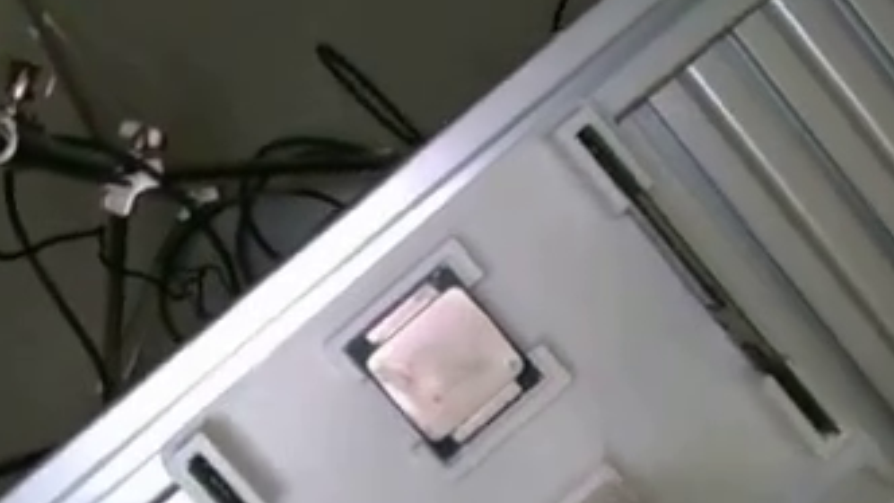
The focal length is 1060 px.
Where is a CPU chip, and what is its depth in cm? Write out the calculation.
Position in the image: (448, 364)
Endpoints: (394, 305), (495, 421)
Size in pixels = sqrt((495 - 394)**2 + (421 - 305)**2) = 154 px
True size ~ 5.2 cm
Depth = focal length * true size / size in pixels = 1060 * 5.2 / 154 = 35.8 cm
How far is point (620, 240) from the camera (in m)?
0.37
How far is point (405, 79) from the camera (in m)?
1.21
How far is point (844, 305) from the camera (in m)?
0.39
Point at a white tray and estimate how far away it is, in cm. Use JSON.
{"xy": [652, 313], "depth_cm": 37.6}
